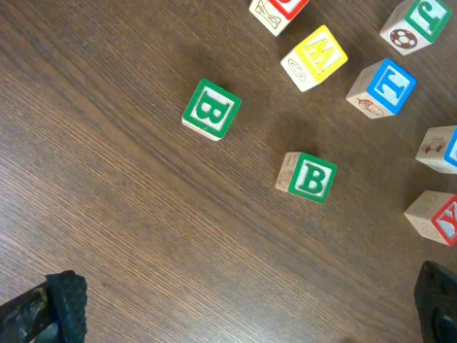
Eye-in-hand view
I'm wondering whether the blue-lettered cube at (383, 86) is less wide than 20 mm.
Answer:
no
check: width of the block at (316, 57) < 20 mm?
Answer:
no
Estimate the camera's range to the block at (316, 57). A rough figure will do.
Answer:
216 mm
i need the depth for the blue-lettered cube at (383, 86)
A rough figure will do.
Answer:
225 mm
